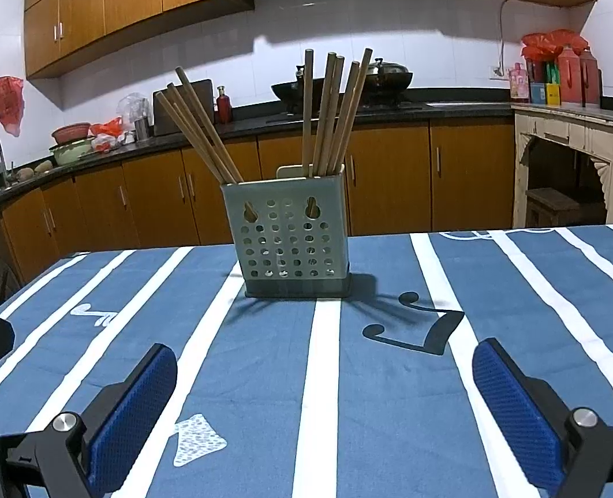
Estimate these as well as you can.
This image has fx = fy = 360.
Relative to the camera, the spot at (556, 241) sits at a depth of forty-seven centimetres.
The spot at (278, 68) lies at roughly one hundred ninety-two centimetres from the camera.
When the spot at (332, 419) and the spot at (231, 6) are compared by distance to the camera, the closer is the spot at (332, 419).
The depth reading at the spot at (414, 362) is thirty centimetres.
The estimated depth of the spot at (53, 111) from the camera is two hundred eight centimetres.
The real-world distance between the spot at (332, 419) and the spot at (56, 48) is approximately two hundred fifty-nine centimetres.
